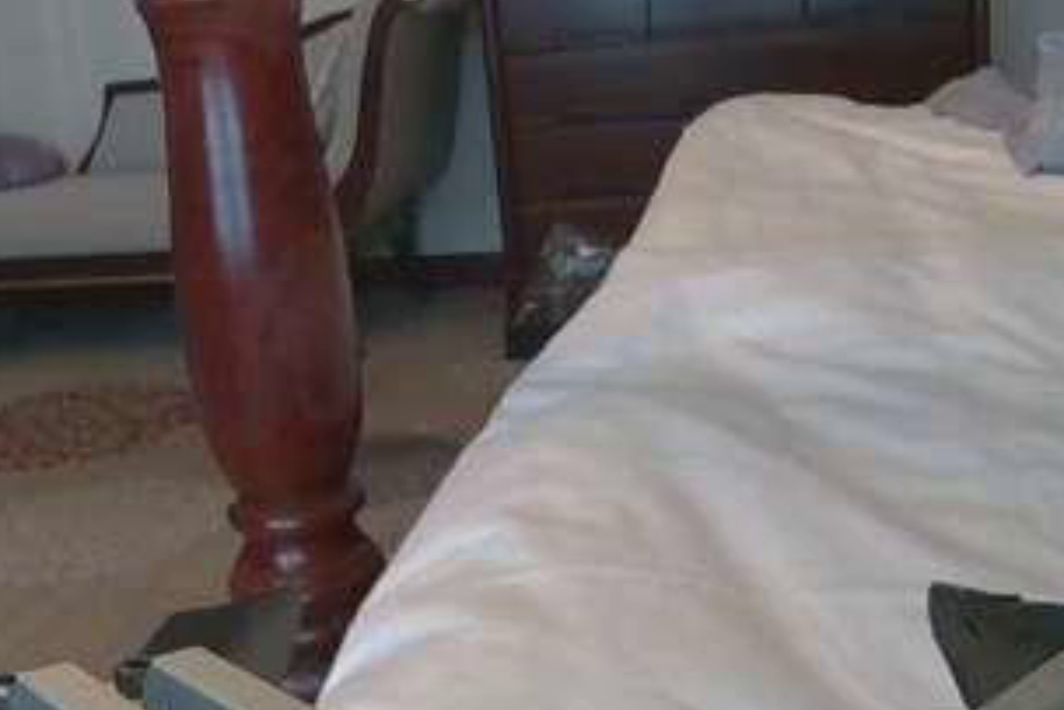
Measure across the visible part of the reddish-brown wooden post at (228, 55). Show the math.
Actual span ≈ 7.3 cm
Endpoints: (159, 66), (297, 46)
Apparent span = √((297 − 159)² + (66 − 46)²) = 139 px
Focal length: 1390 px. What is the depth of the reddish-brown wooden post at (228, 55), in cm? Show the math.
Depth = focal length × actual span ÷ apparent span = 1390 × 7.3 ÷ 139 = 73.0 cm
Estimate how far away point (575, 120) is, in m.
3.227
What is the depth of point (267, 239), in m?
0.735
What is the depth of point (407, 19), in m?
3.022
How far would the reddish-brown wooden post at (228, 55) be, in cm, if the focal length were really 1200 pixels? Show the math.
Depth = focal length × actual span ÷ apparent span = 1200 × 7.3 ÷ 139 = 63.0 cm
